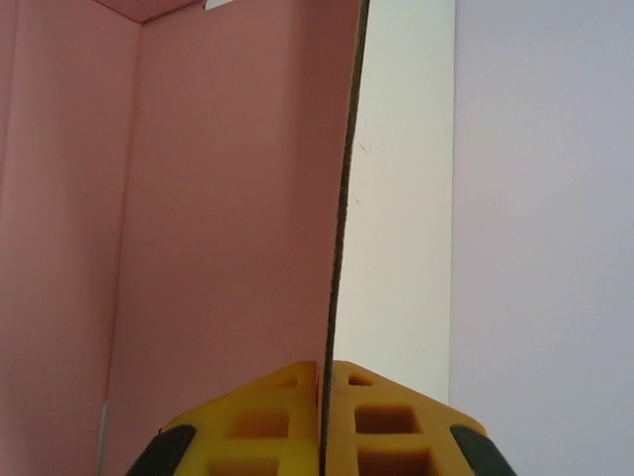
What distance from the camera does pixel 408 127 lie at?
35.3 cm

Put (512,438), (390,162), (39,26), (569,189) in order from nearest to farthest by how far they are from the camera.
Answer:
1. (39,26)
2. (390,162)
3. (569,189)
4. (512,438)

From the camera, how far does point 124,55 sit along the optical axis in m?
0.115

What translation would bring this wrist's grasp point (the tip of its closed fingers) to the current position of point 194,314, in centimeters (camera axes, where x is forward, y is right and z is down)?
(1.2, -3.5, -1.5)

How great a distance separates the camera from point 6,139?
0.094 metres

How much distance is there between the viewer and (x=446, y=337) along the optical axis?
0.511m

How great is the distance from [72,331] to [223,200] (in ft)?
0.194

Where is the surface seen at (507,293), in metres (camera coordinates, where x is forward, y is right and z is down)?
(0.470, 0.230, 0.068)

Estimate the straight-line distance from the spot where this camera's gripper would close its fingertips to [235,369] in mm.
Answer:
23

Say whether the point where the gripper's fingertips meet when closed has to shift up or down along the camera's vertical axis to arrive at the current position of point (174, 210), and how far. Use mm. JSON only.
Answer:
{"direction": "up", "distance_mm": 43}

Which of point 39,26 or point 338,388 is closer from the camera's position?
point 338,388

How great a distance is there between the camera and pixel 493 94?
431mm

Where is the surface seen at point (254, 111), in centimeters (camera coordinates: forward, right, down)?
(9.8, -1.7, -3.2)

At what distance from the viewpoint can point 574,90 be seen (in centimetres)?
38.7

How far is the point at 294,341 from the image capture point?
0.297ft

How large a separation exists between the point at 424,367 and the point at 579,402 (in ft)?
0.607

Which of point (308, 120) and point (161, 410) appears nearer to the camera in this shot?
point (308, 120)

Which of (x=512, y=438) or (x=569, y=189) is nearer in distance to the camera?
(x=569, y=189)

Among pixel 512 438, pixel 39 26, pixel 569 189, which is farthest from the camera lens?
pixel 512 438

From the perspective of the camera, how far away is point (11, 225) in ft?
0.318

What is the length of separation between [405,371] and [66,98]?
14.94 inches

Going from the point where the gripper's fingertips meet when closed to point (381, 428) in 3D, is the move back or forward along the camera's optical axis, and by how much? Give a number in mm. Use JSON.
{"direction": "back", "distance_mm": 20}

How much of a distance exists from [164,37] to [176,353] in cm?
9.3

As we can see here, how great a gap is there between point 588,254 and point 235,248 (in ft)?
1.439

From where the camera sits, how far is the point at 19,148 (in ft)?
0.316

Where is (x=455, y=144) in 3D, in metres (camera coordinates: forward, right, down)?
(0.469, 0.165, -0.113)

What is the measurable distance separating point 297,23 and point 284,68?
11 mm
